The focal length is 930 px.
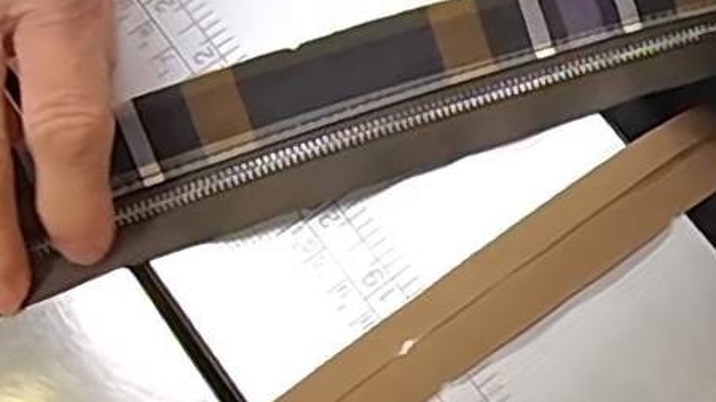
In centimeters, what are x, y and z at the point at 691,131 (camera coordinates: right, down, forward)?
(9.3, -1.9, 25.4)

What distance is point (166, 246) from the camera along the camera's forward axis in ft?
0.790

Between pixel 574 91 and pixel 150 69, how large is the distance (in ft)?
0.378

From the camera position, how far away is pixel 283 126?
0.240 meters

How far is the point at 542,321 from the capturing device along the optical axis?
0.768 ft

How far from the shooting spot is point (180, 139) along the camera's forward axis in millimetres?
238

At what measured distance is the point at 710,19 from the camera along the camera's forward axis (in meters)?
0.254

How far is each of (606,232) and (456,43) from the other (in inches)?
2.49

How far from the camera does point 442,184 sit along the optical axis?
0.244 metres

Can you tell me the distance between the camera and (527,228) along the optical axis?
9.30 inches

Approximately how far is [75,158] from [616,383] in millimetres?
142

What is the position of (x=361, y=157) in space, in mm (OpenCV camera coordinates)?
(1, -11, 241)

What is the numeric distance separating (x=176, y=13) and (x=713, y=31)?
0.488 ft

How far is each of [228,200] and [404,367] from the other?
62 mm

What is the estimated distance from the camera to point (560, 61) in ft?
0.816

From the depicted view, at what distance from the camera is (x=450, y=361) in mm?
232

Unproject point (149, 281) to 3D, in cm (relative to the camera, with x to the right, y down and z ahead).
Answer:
(-5.4, 2.1, 24.0)
